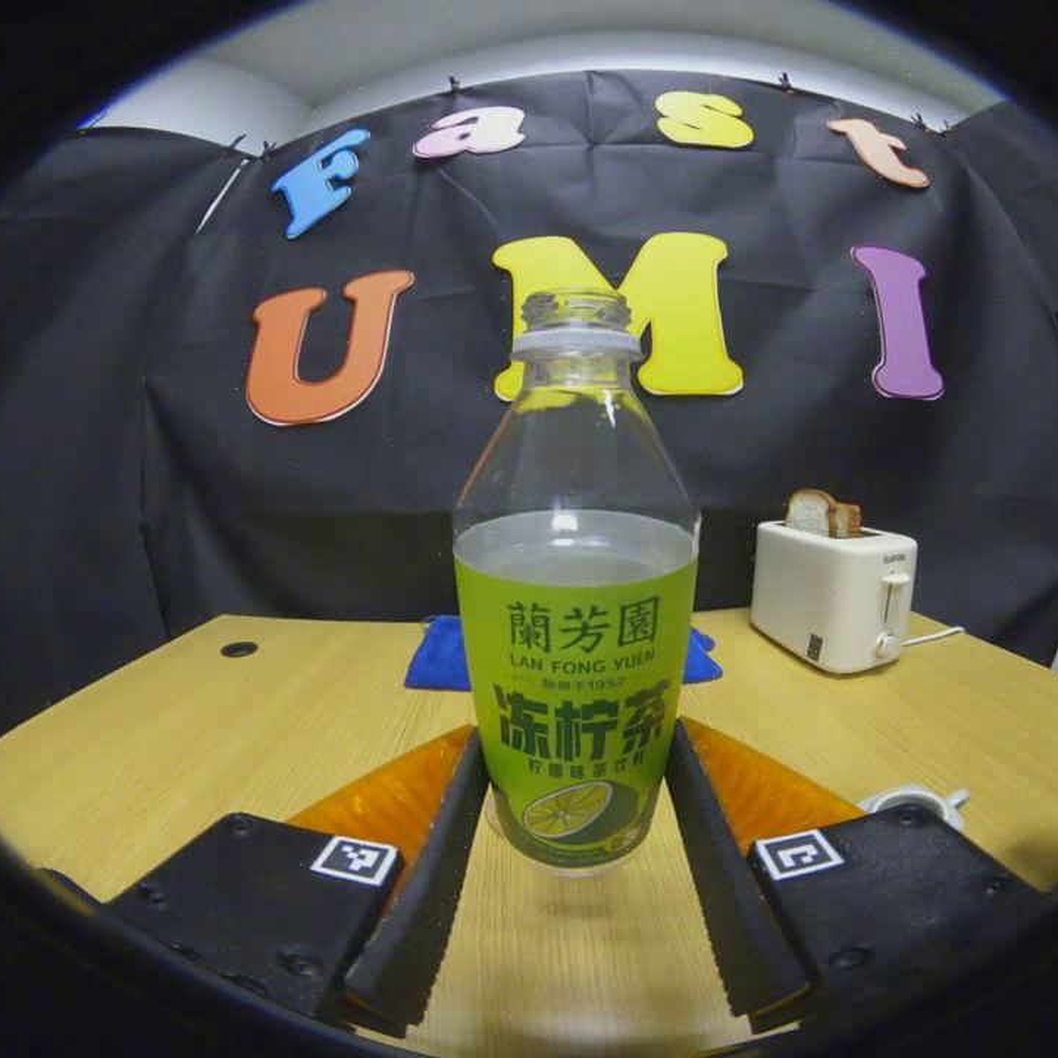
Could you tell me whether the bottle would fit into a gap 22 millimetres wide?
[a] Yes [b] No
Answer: b
